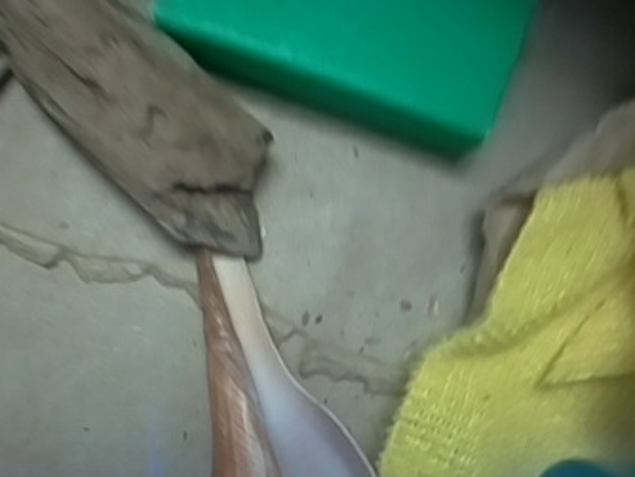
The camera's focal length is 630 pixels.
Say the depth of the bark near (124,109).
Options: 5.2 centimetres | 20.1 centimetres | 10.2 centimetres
10.2 centimetres
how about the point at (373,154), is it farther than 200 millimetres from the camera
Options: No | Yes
No
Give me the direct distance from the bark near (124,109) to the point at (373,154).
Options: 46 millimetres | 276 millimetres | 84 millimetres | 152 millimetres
46 millimetres
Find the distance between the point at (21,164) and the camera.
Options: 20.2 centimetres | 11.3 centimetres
11.3 centimetres
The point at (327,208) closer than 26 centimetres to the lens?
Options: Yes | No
Yes
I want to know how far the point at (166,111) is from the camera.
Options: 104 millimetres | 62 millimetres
104 millimetres
